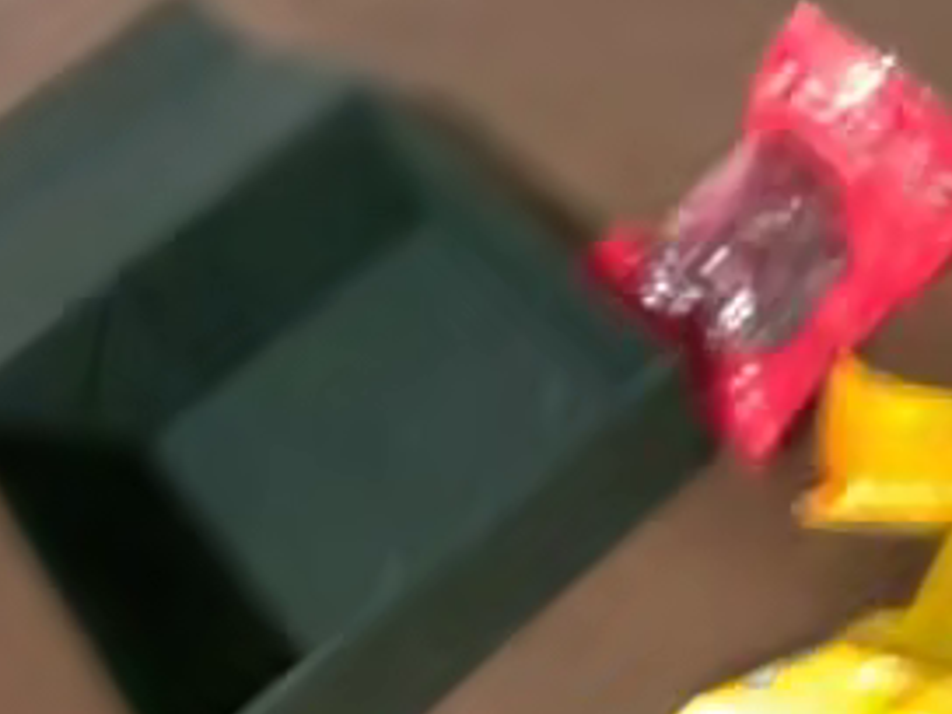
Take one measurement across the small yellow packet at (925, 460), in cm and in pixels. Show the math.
Actual size ≈ 4.6 cm
Edges: (915, 526), (937, 391)
Apparent size = √((937 - 915)² + (526 - 391)²) = 137 px
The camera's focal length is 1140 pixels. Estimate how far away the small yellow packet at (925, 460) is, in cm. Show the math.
Depth = focal length · actual size / apparent size = 1140 · 4.6 / 137 = 38.3 cm
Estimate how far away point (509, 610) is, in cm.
38.4
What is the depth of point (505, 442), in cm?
43.7
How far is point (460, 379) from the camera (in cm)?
45.5
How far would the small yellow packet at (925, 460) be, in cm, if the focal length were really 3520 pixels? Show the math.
Depth = focal length · actual size / apparent size = 3520 · 4.6 / 137 = 118.2 cm
